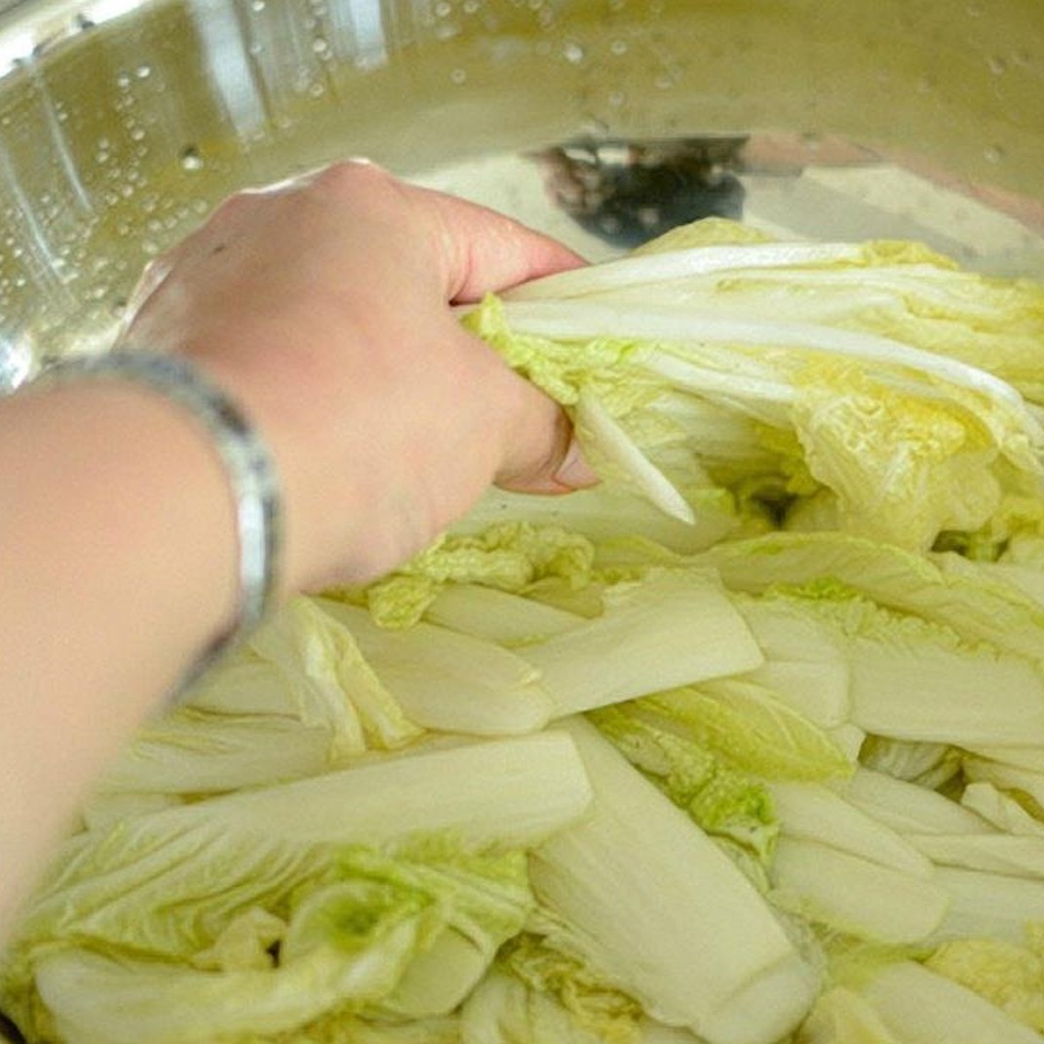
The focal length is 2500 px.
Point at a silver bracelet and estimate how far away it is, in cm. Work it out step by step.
Position in the image: (234, 459)
Opposite edges: (151, 352), (269, 607)
Size in pixels = √((269 - 151)² + (607 - 352)²) = 281 px
Real size ≈ 5.8 cm
Distance = focal length × real size / size in pixels = 2500 × 5.8 / 281 = 51.6 cm
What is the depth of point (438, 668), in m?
0.677
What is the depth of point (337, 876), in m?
0.632
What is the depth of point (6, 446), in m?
0.492
